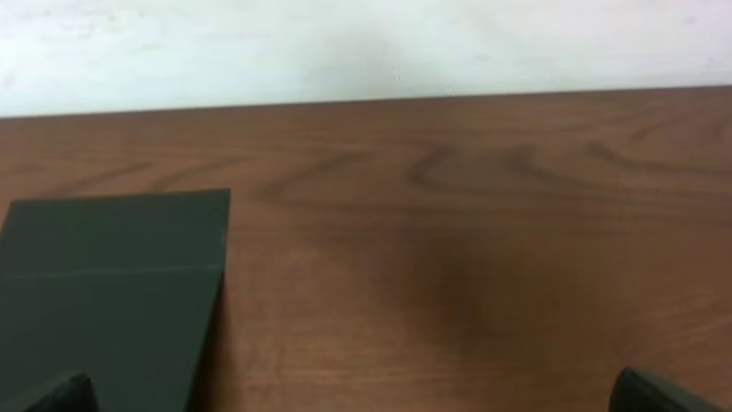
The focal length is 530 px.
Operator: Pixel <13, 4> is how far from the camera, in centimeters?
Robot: 44.6
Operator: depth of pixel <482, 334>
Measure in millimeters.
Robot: 398
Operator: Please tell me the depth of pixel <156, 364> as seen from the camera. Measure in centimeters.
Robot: 33.8
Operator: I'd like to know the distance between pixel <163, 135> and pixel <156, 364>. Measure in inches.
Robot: 9.7
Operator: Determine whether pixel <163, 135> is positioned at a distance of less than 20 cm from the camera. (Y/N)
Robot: N
